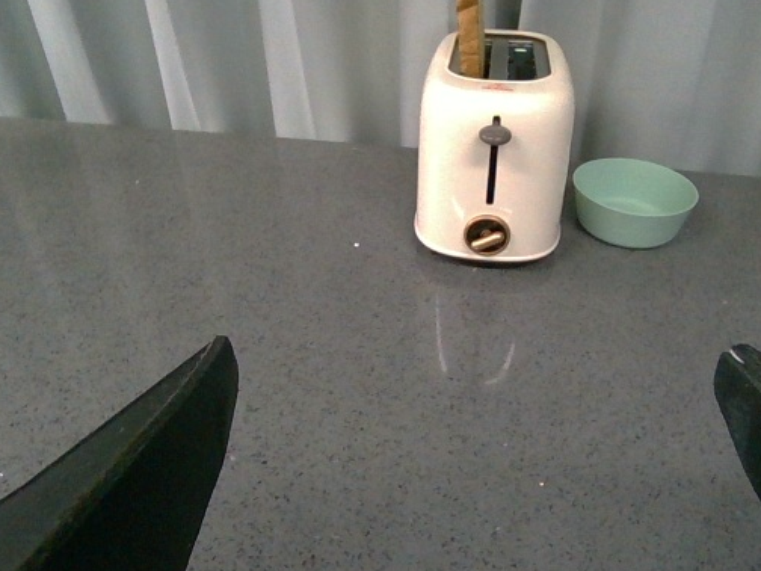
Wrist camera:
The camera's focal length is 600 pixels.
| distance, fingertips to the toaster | 37 cm. |
